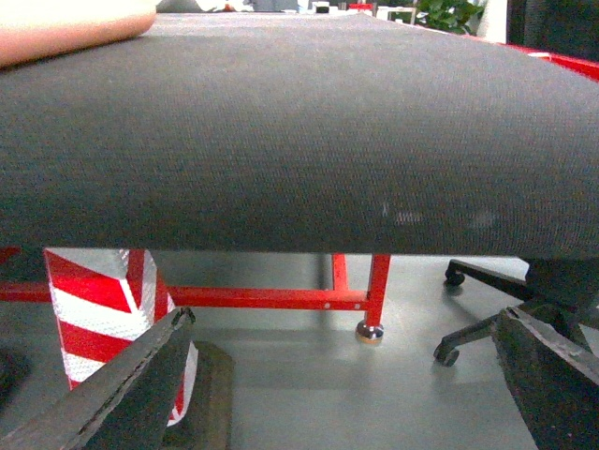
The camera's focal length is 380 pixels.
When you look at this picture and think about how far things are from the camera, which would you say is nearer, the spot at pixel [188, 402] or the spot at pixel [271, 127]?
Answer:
the spot at pixel [271, 127]
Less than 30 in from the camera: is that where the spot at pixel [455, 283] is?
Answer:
no
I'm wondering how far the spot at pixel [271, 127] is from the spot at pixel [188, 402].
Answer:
30.1 in
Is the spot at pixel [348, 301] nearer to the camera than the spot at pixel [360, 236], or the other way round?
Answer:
the spot at pixel [360, 236]
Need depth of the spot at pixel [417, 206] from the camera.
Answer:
6.7 in
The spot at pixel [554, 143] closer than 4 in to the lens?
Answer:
no
